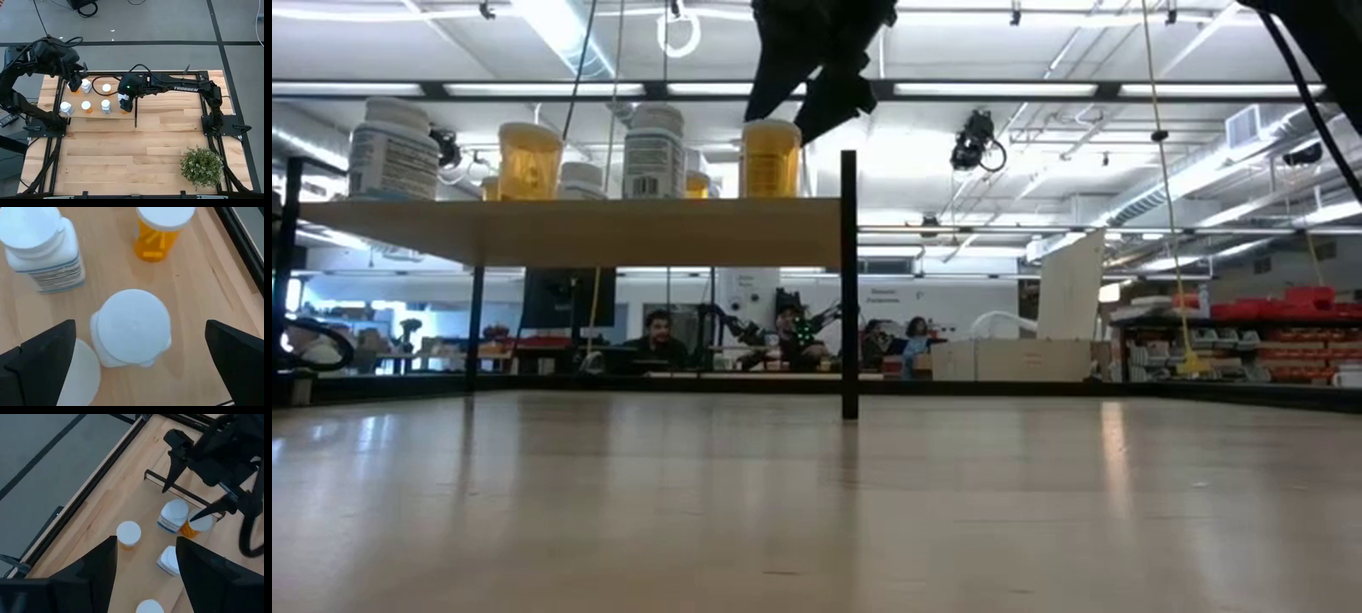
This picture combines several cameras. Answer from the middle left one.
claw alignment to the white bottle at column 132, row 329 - Left: 6 millimeters and down: 1 millimeter.
